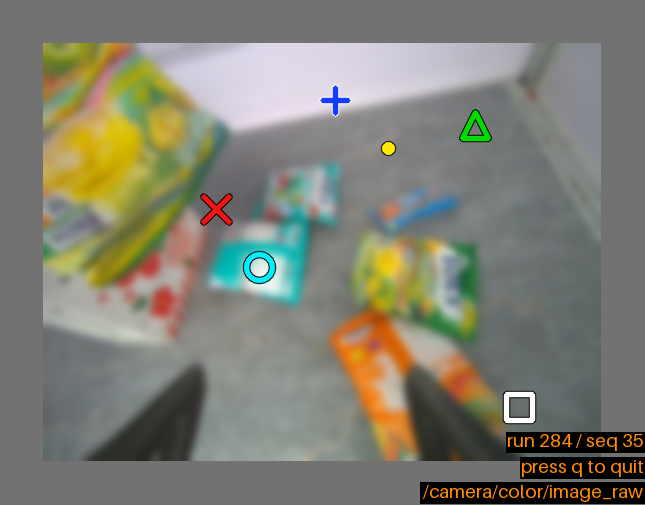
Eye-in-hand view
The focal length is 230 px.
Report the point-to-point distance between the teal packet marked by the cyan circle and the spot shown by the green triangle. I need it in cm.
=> around 47.0 centimeters
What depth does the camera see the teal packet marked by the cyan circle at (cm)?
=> around 36.5 centimeters
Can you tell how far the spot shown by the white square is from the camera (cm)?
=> around 25.9 centimeters
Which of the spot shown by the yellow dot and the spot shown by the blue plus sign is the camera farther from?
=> the spot shown by the blue plus sign
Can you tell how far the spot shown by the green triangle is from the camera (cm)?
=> around 46.0 centimeters
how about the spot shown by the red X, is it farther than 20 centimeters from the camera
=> yes
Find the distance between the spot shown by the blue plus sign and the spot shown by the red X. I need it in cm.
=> around 38.9 centimeters
